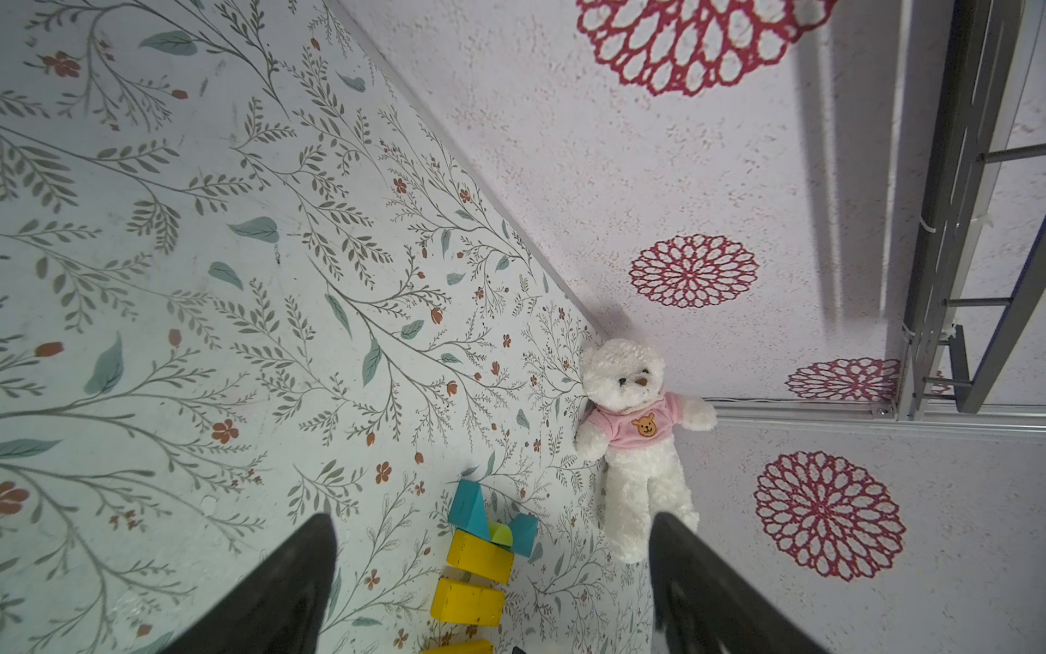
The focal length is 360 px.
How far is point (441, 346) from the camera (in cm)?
39.3
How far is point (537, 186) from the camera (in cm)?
49.6
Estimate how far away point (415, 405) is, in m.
0.361
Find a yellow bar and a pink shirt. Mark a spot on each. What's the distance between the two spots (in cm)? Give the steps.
Yellow bar: pixel (474, 555), depth ≈ 36.9 cm
Pink shirt: pixel (640, 428), depth ≈ 57.2 cm
Difference in the image plane ≈ 25.6 cm
Depth difference = 57.2 - 36.9 = 20.3 cm
Distance = √(difference in the image plane² + depth difference²) = √(25.6² + 20.3²) = 32.7 cm
